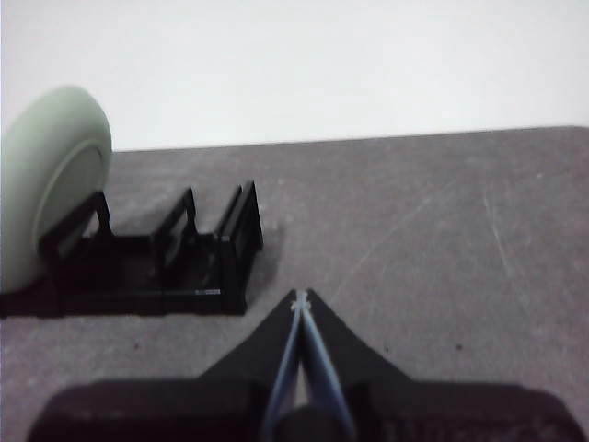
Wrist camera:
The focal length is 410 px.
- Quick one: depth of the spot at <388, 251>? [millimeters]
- 433 mm from the camera.
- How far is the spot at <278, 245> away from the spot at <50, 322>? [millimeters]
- They're about 227 mm apart.
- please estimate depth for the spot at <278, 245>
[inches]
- I'd say 18.2 in.
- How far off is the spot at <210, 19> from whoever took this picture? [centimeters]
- The spot at <210, 19> sits about 70.9 cm away.
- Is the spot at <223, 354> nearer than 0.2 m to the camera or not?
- no
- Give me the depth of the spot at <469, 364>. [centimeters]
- It's 29.8 cm away.
